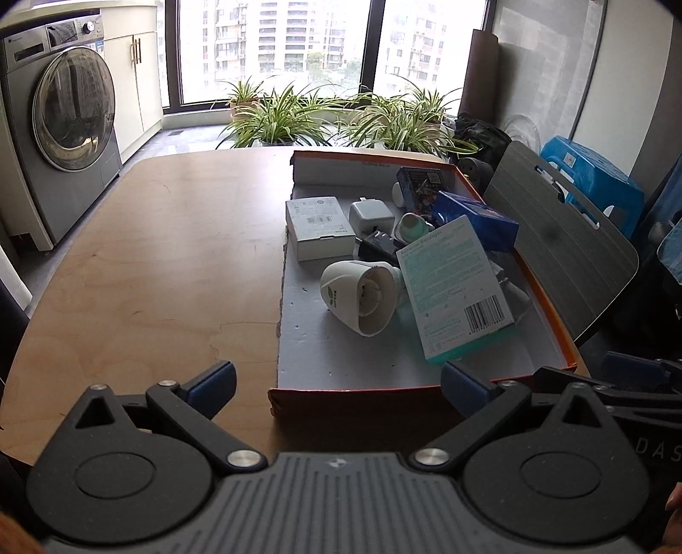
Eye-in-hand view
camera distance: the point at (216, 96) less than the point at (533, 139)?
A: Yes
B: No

B

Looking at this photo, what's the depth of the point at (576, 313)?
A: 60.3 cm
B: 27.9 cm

A

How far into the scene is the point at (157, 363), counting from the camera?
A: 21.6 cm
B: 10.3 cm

A

